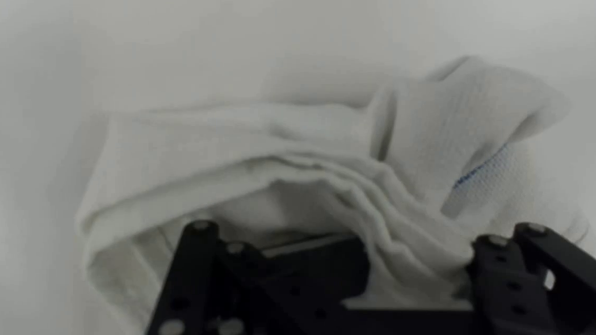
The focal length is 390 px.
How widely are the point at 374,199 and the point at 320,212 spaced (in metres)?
0.02

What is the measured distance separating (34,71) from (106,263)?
2.76 inches

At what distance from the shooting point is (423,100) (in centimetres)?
14.2

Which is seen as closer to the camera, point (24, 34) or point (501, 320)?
point (501, 320)

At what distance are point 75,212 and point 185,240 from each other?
5.2 cm

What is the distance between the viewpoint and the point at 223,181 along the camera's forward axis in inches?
5.44

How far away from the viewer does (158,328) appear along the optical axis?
8.6 centimetres

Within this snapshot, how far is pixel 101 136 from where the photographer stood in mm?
135

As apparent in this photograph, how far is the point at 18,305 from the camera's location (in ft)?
0.50

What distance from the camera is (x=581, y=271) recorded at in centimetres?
10.9

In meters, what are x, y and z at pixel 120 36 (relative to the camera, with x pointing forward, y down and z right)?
(0.124, -0.043, -0.058)

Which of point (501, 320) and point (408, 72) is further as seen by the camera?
point (408, 72)

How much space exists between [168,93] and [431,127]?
0.10 m

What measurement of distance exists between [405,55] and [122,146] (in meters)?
0.10

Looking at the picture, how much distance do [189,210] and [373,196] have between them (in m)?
0.07

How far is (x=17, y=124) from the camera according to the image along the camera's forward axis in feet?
0.43

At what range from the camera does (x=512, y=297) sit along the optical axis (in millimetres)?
91

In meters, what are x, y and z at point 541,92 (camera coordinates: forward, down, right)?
(0.143, -0.027, 0.088)

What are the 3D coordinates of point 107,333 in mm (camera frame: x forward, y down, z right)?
(162, 72, -82)

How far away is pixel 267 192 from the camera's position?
143 mm

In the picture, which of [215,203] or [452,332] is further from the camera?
[215,203]
